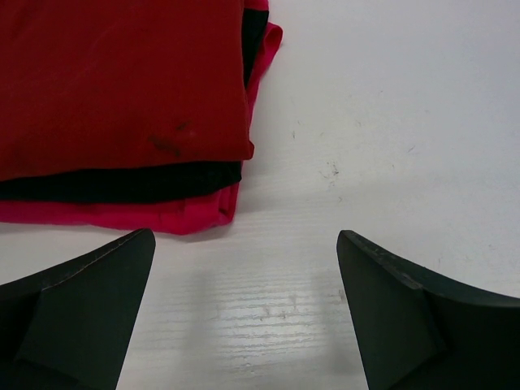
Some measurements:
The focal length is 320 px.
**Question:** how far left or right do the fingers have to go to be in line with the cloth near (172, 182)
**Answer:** Maybe 4.3 cm to the left.

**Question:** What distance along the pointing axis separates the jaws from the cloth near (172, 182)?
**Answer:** About 4.1 cm, forward only.

